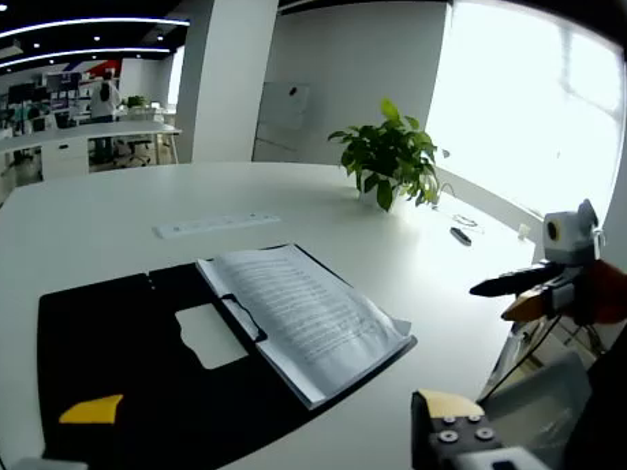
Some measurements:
How far is the spot at pixel [432, 381] from the pages seen at [301, 310]?
Approximately 0.214 metres
farther from camera: the pages seen at [301, 310] or the spot at pixel [160, 74]?
The spot at pixel [160, 74]
i need the depth for the spot at pixel [432, 381]
Approximately 0.333 metres
What's the range from the camera to the spot at pixel [471, 159]?
Approximately 2.187 metres
Tell me the distance from the camera to the spot at pixel [329, 276].
Approximately 0.505 metres
Is it the case that the spot at pixel [374, 383] lies farther from the camera than the spot at pixel [313, 261]? Reply YES or NO.
NO
Straight-line distance, the spot at pixel [329, 276] to the spot at pixel [160, 74]?
Approximately 7.538 metres
